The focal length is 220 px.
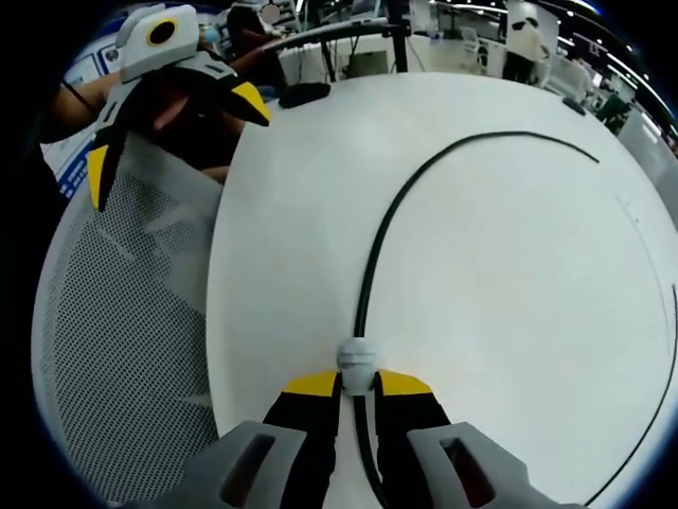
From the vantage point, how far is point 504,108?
0.842 ft

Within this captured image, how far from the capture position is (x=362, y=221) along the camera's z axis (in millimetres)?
178

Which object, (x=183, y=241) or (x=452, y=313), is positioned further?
(x=183, y=241)

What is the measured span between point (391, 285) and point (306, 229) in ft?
0.277

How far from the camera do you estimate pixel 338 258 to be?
0.166 m

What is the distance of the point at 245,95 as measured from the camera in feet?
0.418

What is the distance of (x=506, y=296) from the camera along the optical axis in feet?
0.425

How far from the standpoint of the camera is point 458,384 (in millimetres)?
111

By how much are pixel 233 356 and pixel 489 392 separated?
0.589 ft

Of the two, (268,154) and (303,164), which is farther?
(268,154)

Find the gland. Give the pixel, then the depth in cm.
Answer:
[357,360], 11.0 cm

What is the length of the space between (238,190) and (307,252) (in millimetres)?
138

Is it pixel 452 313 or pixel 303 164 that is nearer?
pixel 452 313

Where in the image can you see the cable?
[386,223]

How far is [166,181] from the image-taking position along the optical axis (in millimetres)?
180

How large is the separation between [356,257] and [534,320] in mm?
143

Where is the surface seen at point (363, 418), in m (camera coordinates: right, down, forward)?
(0.009, 0.090, 0.109)

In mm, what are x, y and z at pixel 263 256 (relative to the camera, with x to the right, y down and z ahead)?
(-72, -7, 179)

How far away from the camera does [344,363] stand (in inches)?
4.40
